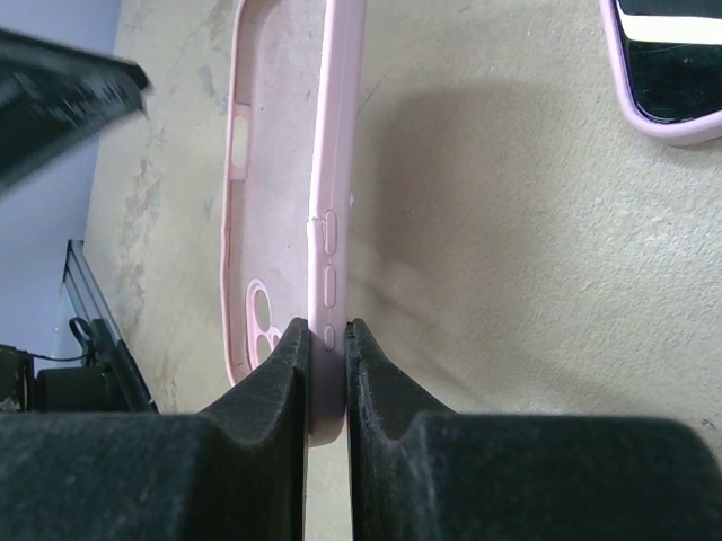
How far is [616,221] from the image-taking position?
140 millimetres

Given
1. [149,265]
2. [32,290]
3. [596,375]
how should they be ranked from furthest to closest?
[32,290]
[149,265]
[596,375]

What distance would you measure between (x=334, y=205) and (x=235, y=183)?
6.9 cm

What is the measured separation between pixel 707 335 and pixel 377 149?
137mm

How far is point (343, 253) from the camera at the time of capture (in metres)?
0.13

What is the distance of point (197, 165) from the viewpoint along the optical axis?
0.35m

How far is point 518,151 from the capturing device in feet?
0.54

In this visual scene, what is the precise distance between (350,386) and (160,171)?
36.4 centimetres

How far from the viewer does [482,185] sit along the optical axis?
173 mm

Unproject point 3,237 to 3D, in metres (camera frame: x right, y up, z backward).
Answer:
(-0.454, 0.043, -0.594)

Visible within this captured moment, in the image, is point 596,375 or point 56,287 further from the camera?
point 56,287

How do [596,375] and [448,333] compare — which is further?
[448,333]

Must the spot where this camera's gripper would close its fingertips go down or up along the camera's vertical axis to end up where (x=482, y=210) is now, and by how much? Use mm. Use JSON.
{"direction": "up", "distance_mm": 38}

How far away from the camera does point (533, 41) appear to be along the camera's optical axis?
16.2cm

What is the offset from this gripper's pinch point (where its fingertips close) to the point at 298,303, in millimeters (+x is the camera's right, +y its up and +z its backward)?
(-11, 6, -15)

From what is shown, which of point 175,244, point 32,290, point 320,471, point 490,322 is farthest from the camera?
point 32,290

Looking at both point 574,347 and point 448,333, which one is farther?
point 448,333

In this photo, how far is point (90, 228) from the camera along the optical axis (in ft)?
1.94

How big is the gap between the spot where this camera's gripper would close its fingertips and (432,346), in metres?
0.05

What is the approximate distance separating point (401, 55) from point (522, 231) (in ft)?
0.31

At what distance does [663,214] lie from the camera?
0.13 m

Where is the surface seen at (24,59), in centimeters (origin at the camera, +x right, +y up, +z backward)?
(-10.3, 6.5, -14.4)

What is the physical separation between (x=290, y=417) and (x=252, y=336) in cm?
10.7

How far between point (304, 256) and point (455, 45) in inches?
3.89

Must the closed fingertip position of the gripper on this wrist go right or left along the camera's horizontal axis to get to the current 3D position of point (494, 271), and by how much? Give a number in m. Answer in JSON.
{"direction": "right", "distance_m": 0.055}

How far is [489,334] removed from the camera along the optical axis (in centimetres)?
16.7

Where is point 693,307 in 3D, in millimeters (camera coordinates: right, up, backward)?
(83, -9, -125)
